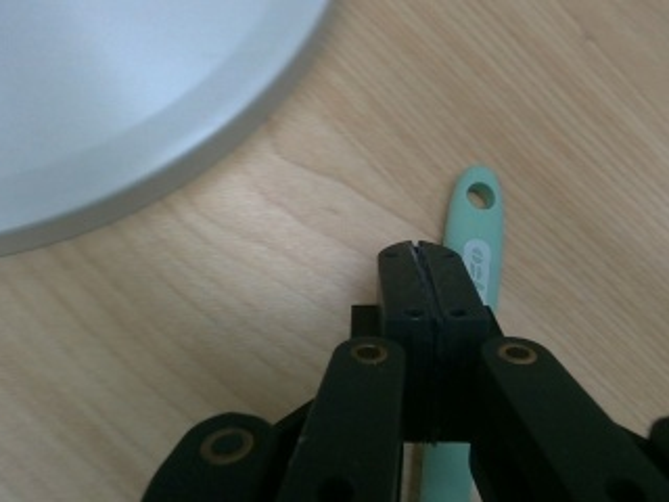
[request] Please tell me the depth of the mint-green handle at (477, 235) as seen from the camera. Use m. No need to be exact. Return JSON.
[reply] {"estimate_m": 0.11}
[request] What is the distance between the camera and the point at (241, 151), in m? No need to be exact. Return JSON.
[reply] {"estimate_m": 0.12}
[request] Which one is more distant from the lens: the point at (24, 388) or the point at (496, 139)? Return JSON.
[reply] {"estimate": "point at (496, 139)"}
